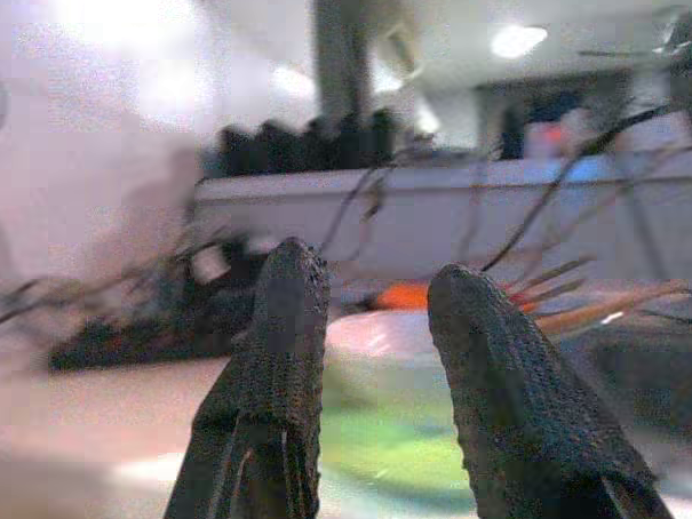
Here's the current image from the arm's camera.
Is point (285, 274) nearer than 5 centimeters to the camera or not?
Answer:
Nope.
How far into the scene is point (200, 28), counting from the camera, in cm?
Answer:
The depth is 88.1 centimeters.
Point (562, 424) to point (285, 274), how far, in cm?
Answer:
About 5.1 centimeters apart.
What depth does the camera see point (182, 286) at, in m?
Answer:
That's 0.684 meters.
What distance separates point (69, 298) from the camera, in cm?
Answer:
Approximately 60.9 centimeters.
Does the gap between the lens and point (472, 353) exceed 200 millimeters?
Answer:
Nope.
